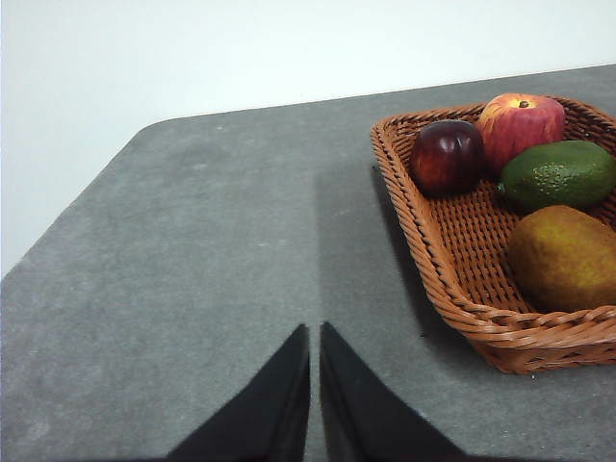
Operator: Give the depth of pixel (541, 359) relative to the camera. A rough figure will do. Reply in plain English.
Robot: Pixel (541, 359) has a depth from the camera of 22 cm.
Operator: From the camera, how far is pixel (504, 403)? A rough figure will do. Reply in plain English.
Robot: Seen from the camera, pixel (504, 403) lies at a depth of 23 cm.
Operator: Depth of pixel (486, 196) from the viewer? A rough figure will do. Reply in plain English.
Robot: The depth at pixel (486, 196) is 38 cm.
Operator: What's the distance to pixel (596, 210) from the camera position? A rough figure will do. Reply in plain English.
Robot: In this image, the depth of pixel (596, 210) is roughly 33 cm.
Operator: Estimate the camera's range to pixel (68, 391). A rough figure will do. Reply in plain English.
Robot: Looking through the camera, pixel (68, 391) is about 27 cm away.
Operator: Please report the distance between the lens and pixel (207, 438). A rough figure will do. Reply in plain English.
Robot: Looking through the camera, pixel (207, 438) is about 7 cm away.
